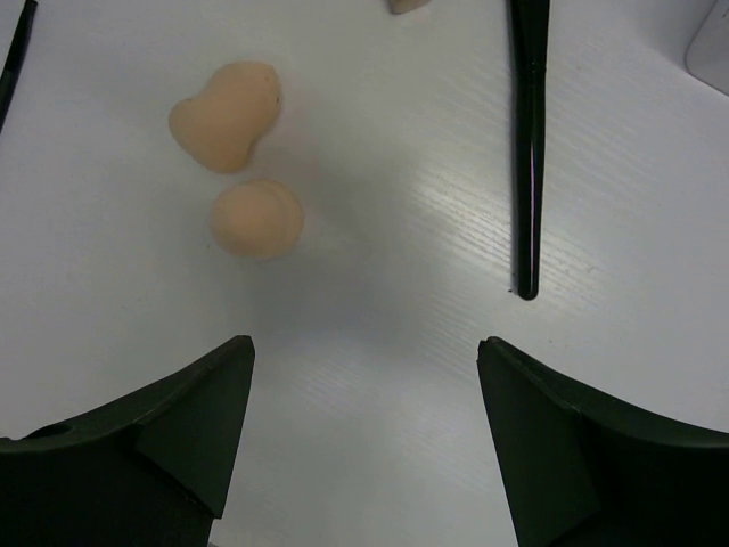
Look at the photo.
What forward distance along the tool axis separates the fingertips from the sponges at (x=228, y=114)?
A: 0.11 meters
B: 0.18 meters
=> A: 0.11 meters
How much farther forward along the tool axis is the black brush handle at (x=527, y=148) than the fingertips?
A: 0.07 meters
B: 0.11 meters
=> B: 0.11 meters
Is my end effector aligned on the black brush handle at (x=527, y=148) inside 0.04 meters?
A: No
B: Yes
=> A: No
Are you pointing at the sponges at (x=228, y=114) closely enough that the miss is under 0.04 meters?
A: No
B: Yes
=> A: No
